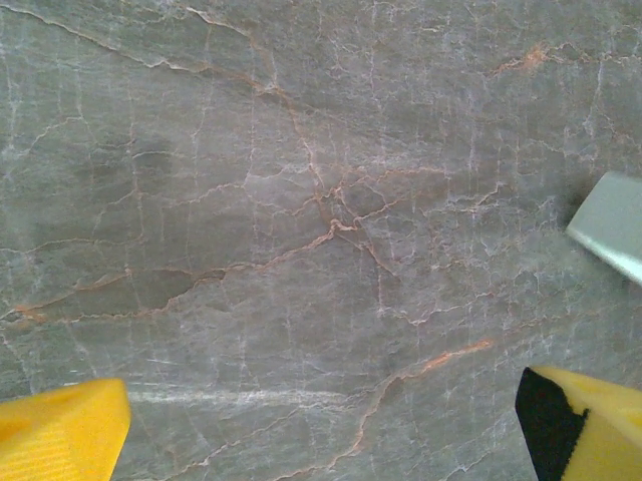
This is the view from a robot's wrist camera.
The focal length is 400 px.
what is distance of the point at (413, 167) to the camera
Around 19.8 centimetres.

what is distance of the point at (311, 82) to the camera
Around 16.8 centimetres.

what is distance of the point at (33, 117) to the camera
Around 13.0 centimetres.

